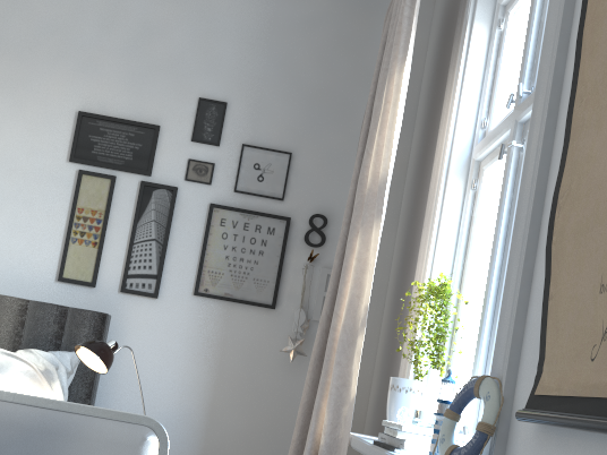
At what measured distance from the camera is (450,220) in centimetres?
351

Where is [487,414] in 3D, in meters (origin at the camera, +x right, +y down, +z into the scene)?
(0.40, 0.41, 2.19)

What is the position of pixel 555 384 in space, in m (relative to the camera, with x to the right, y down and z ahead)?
(0.46, 0.29, 1.84)

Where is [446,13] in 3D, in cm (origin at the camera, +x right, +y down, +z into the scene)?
(59, -89, 428)

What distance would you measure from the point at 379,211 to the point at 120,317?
1.49 meters

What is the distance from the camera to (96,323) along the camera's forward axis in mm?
4207

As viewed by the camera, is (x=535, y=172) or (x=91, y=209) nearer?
(x=535, y=172)

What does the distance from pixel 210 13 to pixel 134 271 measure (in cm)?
122

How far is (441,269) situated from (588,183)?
65.0 inches

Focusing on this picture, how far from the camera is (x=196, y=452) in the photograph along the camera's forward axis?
4314 millimetres

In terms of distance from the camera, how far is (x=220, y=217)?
14.6 feet

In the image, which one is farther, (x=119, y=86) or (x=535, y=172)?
(x=119, y=86)

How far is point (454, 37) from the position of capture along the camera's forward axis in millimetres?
3788

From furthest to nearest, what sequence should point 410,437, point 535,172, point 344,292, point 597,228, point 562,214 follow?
point 344,292, point 410,437, point 535,172, point 562,214, point 597,228

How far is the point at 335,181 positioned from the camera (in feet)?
14.9

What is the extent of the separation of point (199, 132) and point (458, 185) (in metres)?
1.44

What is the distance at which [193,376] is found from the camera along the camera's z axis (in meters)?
4.36

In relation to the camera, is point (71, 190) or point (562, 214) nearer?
point (562, 214)

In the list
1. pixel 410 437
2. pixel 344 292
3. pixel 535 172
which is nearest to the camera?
pixel 535 172

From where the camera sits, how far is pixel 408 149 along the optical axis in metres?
4.58

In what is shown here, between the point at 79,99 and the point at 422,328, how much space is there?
2026 mm

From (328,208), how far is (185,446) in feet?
4.04

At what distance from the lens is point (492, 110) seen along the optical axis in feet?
11.5
